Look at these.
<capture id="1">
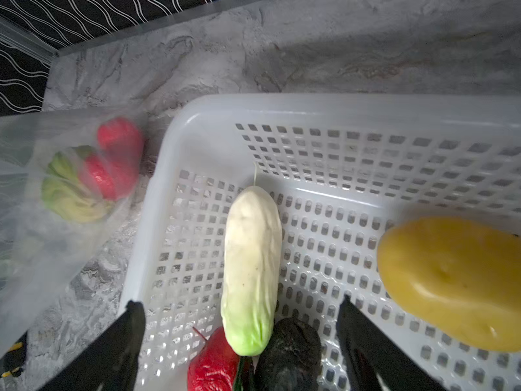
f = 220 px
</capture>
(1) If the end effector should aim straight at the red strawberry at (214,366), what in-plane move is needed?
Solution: left: 2.1 centimetres / down: 11.1 centimetres
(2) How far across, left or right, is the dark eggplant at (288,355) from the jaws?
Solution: right: 3.7 centimetres
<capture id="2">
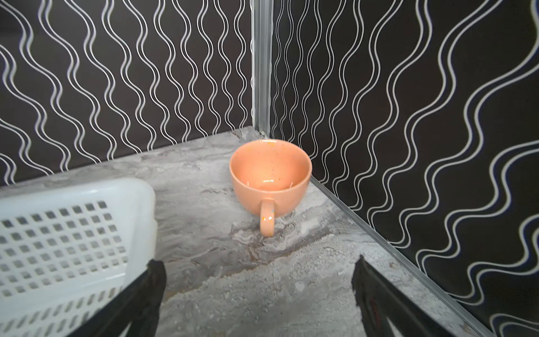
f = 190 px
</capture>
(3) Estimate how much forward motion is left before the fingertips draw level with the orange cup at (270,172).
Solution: 22.7 centimetres
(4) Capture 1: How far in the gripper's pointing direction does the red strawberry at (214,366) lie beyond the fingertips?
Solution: 3.6 centimetres
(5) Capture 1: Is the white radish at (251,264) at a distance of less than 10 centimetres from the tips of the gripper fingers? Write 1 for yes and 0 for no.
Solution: 1
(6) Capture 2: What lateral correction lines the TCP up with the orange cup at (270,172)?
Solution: right: 2.2 centimetres
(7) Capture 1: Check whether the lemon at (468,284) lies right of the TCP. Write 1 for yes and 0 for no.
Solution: 1
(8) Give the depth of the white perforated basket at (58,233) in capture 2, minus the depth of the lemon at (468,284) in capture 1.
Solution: 6.8 centimetres
